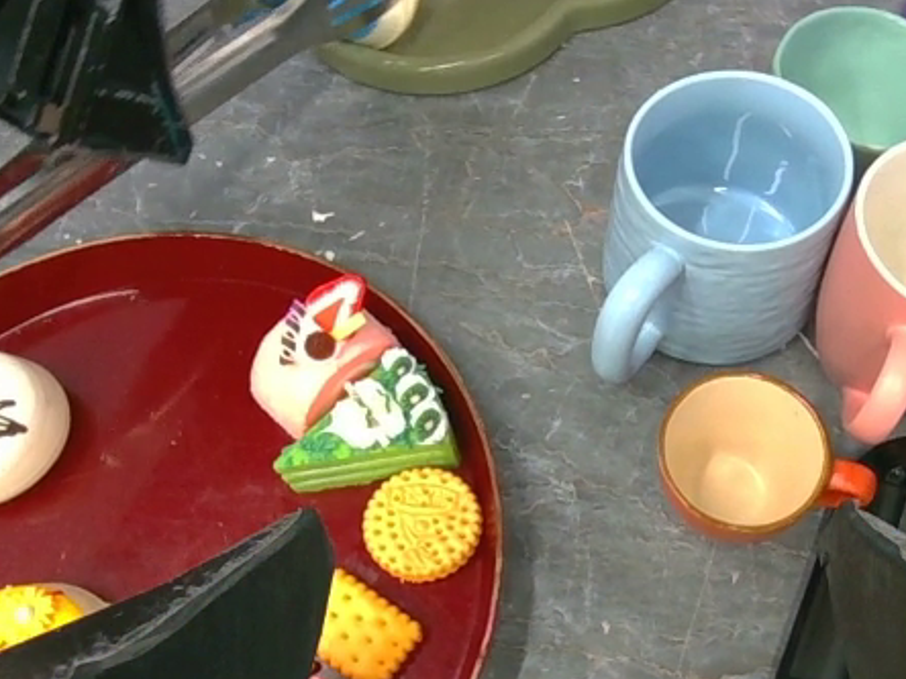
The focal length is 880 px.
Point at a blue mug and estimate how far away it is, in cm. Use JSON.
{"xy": [737, 158], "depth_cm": 39.1}
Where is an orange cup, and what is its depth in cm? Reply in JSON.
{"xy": [753, 469], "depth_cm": 34.2}
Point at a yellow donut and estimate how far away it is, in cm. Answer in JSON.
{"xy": [15, 612], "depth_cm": 32.0}
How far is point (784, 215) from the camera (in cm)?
39.6
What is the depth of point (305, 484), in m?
0.36
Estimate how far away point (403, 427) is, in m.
0.35
